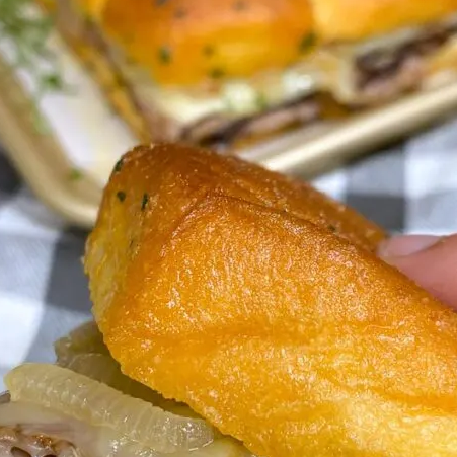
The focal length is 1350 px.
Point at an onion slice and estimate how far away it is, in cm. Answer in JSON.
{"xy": [106, 407], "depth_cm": 18.4}
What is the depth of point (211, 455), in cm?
18.4
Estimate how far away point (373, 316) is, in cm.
17.7
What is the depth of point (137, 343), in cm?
17.4
